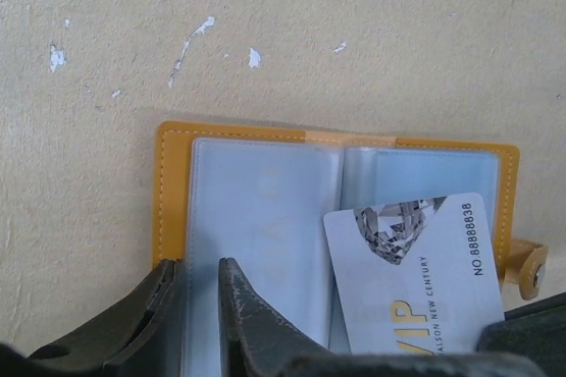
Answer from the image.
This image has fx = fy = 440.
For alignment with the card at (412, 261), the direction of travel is right.
